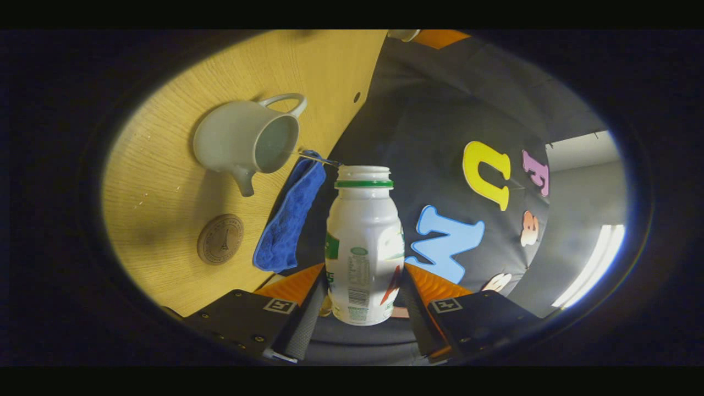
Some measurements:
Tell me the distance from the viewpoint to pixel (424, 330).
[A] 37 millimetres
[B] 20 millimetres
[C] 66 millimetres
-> C
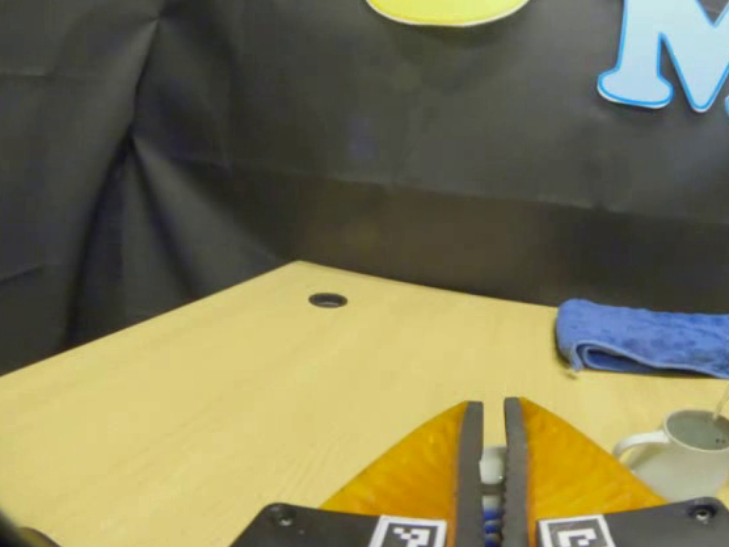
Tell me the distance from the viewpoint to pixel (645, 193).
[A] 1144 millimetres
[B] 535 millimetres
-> B
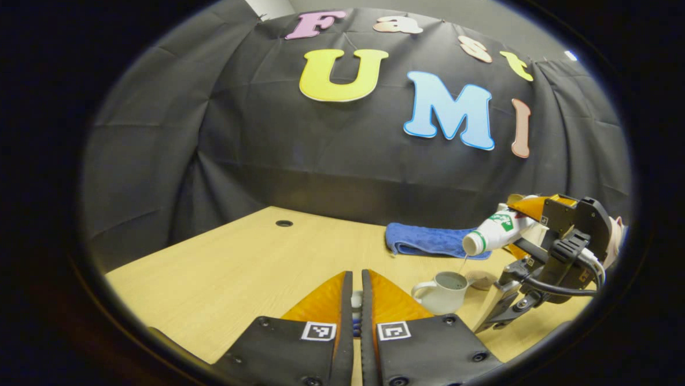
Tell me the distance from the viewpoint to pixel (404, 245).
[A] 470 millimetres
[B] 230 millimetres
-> A
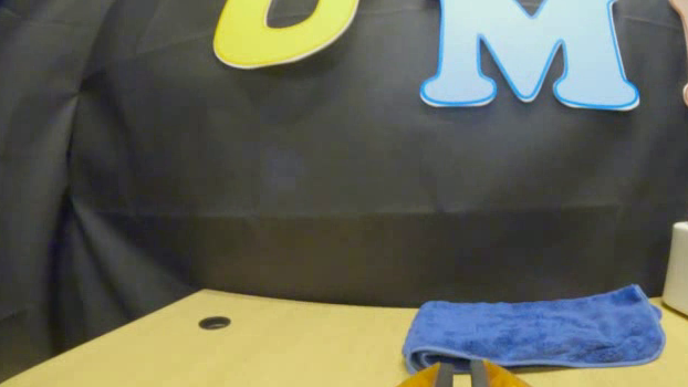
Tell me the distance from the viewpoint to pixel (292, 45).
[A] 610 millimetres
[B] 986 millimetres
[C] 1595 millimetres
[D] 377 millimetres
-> A
